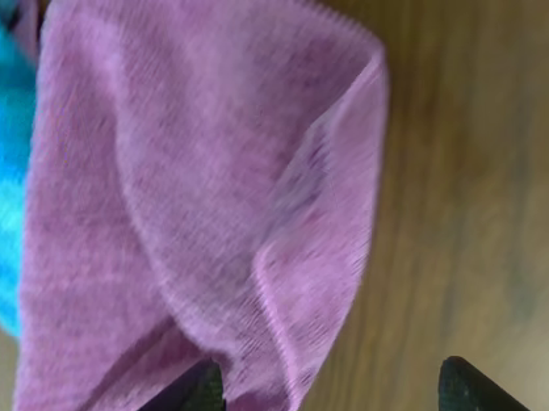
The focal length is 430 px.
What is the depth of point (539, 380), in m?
0.144
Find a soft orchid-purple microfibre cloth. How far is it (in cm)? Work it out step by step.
Position in the image: (202, 177)
Edges: (25, 223), (368, 244)
Apparent size = sqrt((368 - 25)^2 + (244 - 223)^2) = 344 px
Actual size: about 13.3 cm
Distance from the camera = focal length * actual size / apparent size = 430 * 13.3 / 344 = 16.6 cm
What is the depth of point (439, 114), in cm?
13.5
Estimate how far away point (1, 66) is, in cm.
17.9
